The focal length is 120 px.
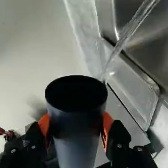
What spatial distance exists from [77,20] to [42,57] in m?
0.200

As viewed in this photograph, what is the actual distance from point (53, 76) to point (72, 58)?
123 mm

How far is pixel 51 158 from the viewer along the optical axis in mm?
567

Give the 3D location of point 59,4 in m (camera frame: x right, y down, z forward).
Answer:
(-0.083, -0.264, 0.427)

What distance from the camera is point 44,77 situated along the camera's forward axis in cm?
58.1

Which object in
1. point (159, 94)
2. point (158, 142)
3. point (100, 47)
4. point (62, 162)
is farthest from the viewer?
point (100, 47)

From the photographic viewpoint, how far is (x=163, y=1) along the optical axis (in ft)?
1.160

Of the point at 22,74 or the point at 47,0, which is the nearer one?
the point at 47,0

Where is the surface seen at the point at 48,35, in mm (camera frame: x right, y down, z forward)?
(-136, -184, 474)

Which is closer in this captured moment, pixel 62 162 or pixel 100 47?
pixel 62 162

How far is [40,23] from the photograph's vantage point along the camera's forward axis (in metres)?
0.440

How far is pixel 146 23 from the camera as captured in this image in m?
0.377

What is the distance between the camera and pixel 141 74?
0.984 ft

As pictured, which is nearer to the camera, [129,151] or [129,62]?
[129,151]

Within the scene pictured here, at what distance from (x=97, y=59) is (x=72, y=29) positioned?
0.174 metres

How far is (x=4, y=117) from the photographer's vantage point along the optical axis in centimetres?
65.8

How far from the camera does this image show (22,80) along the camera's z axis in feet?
1.801

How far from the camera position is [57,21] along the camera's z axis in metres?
0.455

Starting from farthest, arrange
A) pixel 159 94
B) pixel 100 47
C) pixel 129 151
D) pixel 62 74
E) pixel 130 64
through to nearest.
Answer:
pixel 62 74
pixel 100 47
pixel 130 64
pixel 159 94
pixel 129 151

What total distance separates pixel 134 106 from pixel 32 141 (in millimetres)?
441

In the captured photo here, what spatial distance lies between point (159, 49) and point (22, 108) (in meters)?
0.672

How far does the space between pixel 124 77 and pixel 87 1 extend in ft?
0.932

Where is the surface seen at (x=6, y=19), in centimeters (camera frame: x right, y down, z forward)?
(-25.1, -21.1, 39.6)
